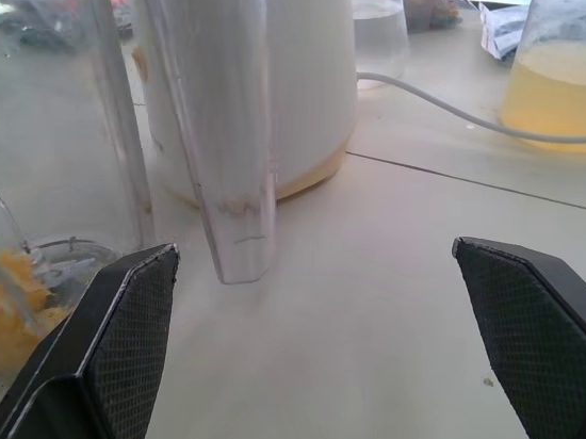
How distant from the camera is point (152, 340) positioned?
8.0cm

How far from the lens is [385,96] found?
358mm

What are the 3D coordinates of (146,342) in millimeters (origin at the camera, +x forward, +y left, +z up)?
(76, 27, -23)

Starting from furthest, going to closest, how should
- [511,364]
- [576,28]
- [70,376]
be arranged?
[576,28] > [511,364] > [70,376]

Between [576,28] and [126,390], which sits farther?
[576,28]

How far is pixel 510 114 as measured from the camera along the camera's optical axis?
30.1cm

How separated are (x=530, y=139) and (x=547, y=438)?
0.875ft

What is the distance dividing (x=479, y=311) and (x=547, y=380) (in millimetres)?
24

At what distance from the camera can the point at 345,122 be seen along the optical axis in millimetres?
267

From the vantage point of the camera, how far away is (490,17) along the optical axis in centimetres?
47.4

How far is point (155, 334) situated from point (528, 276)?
0.07m

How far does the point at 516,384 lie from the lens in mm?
78

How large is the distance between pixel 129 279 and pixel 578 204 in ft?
0.85

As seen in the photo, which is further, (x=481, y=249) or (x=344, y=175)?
(x=344, y=175)

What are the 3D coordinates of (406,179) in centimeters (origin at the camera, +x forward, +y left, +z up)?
(27.2, -7.2, 2.5)

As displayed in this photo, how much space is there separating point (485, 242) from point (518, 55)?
0.25 meters

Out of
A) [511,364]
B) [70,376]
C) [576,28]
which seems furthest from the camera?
[576,28]

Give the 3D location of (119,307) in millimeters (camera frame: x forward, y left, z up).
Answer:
(66, 28, -14)

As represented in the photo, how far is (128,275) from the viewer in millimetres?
74

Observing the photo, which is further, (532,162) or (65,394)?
(532,162)

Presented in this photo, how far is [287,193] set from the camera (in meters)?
0.25

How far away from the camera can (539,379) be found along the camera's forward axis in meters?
0.07
